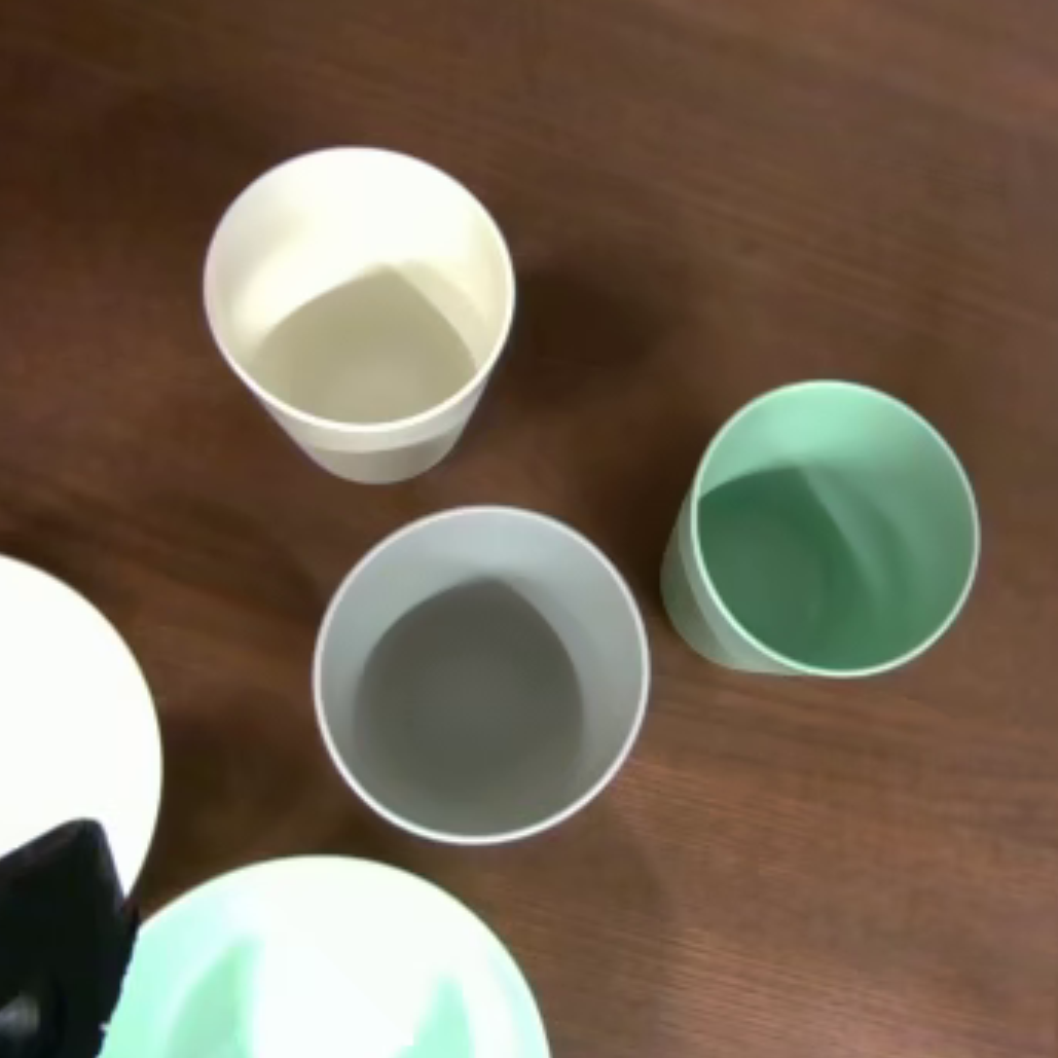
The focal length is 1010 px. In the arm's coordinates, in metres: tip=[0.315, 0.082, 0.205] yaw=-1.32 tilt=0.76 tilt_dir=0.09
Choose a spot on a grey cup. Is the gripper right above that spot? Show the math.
Grey cup: pixel (482, 673)
Spot straight below the gripper: (518, 839)
Error right in the image ≈ -0.007 m
Error up in the image ≈ 0.047 m
Image right, in the arm's axes = (cos(yaw), sin(yaw)) = (cos(-1.32), sin(-1.32)) = (0.248, -0.969)
Image up, in the arm's axes = (-sin(yaw), cos(yaw)) = (0.969, 0.248)
Move = error right · image right + error up · image up = -0.007 · (0.248, -0.969) + 0.047 · (0.969, 0.248) = (0.044, 0.018) m
Goal = tip + move = (0.315, 0.082) + (0.044, 0.018) = (0.359, 0.100) m
Length of the move = √(0.044² + 0.018²) = 0.048 m
Lined up (within 0.02 m)? 0.048 ≥ 0.02, so no
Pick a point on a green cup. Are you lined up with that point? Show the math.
Green cup: pixel (828, 529)
Spot straight below the gripper: (518, 839)
Error right in the image ≈ 0.101 m
Error up in the image ≈ 0.095 m
Image right, in the arm's axes = (cos(yaw), sin(yaw)) = (cos(-1.32), sin(-1.32)) = (0.248, -0.969)
Image up, in the arm's axes = (-sin(yaw), cos(yaw)) = (0.969, 0.248)
Move = error right · image right + error up · image up = 0.101 · (0.248, -0.969) + 0.095 · (0.969, 0.248) = (0.117, -0.074) m
Goal = tip + move = (0.315, 0.082) + (0.117, -0.074) = (0.432, 0.008) m
Length of the move = √(0.117² + (-0.074)²) = 0.138 m
Lined up (within 0.02 m)? 0.138 ≥ 0.02, so no
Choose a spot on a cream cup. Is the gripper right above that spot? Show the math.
Cream cup: pixel (359, 313)
Spot straight below the gripper: (518, 839)
Error right in the image ≈ -0.052 m
Error up in the image ≈ 0.159 m
Image right, in the arm's axes = (cos(yaw), sin(yaw)) = (cos(-1.32), sin(-1.32)) = (0.248, -0.969)
Image up, in the arm's axes = (-sin(yaw), cos(yaw)) = (0.969, 0.248)
Move = error right · image right + error up · image up = -0.052 · (0.248, -0.969) + 0.159 · (0.969, 0.248) = (0.141, 0.090) m
Goal = tip + move = (0.315, 0.082) + (0.141, 0.090) = (0.456, 0.172) m
Length of the move = √(0.141² + 0.090²) = 0.167 m
Lined up (within 0.02 m)? 0.167 ≥ 0.02, so no
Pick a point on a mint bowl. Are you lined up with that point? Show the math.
Mint bowl: pixel (316, 963)
Spot straight below the gripper: (518, 839)
Error right in the image ≈ -0.050 m
Error up in the image ≈ -0.036 m
Image right, in the arm's axes = (cos(yaw), sin(yaw)) = (cos(-1.32), sin(-1.32)) = (0.248, -0.969)
Image up, in the arm's axes = (-sin(yaw), cos(yaw)) = (0.969, 0.248)
Move = error right · image right + error up · image up = -0.050 · (0.248, -0.969) + (-0.036) · (0.969, 0.248) = (-0.047, 0.040) m
Goal = tip + move = (0.315, 0.082) + (-0.047, 0.040) = (0.268, 0.122) m
Length of the move = √((-0.047)² + 0.040²) = 0.062 m
Lined up (within 0.02 m)? 0.062 ≥ 0.02, so no
